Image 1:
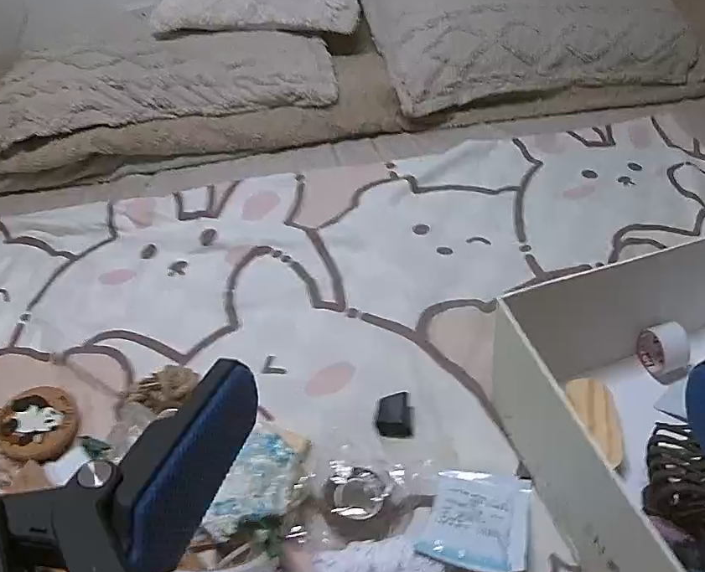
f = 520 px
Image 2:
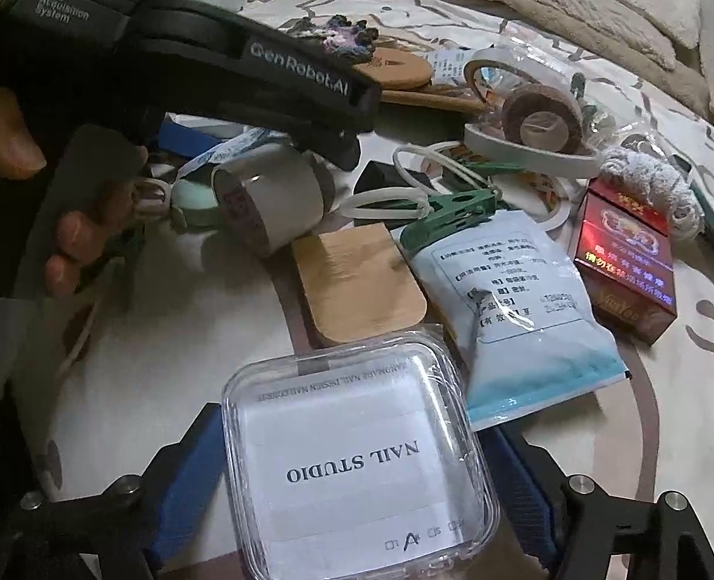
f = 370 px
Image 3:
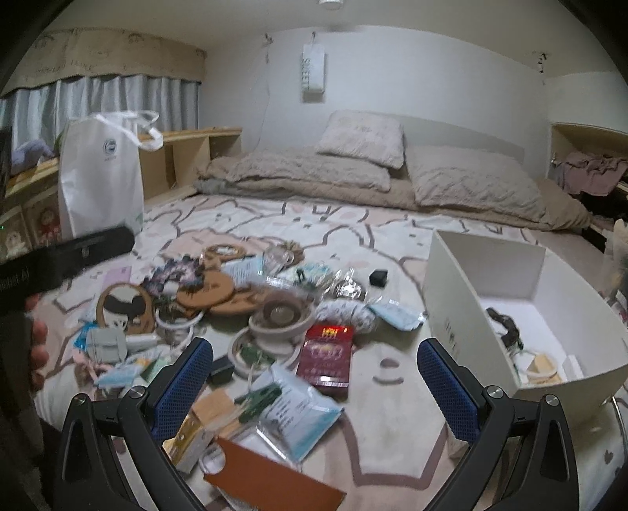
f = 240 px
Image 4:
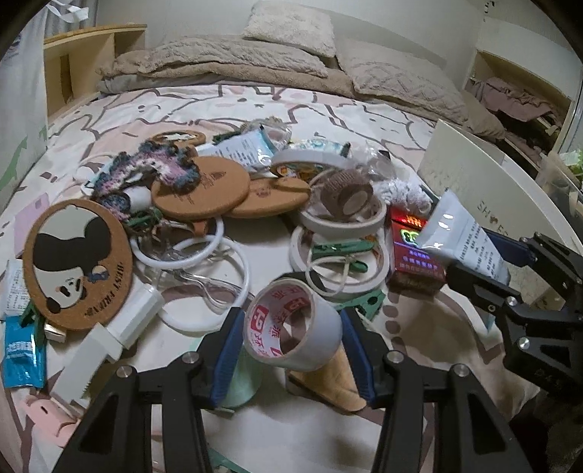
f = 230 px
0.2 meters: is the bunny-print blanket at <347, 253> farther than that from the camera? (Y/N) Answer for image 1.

Y

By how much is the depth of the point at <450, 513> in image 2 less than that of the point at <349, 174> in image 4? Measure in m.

0.110 meters

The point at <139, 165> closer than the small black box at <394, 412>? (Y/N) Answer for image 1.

N

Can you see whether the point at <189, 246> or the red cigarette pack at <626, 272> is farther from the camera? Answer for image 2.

the point at <189, 246>

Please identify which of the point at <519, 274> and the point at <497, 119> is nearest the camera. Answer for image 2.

the point at <519, 274>

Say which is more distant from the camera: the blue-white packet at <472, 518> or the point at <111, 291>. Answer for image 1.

the point at <111, 291>

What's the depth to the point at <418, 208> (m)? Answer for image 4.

approximately 0.234 meters

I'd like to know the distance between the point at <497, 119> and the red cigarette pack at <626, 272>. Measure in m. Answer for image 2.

approximately 0.115 meters

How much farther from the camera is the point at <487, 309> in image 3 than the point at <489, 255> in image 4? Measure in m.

0.173 meters

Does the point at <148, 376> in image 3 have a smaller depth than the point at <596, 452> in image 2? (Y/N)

N

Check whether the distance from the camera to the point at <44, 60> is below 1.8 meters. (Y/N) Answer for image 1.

Y

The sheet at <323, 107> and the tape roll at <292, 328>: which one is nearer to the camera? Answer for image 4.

the tape roll

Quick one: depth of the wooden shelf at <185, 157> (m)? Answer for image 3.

approximately 1.006 meters

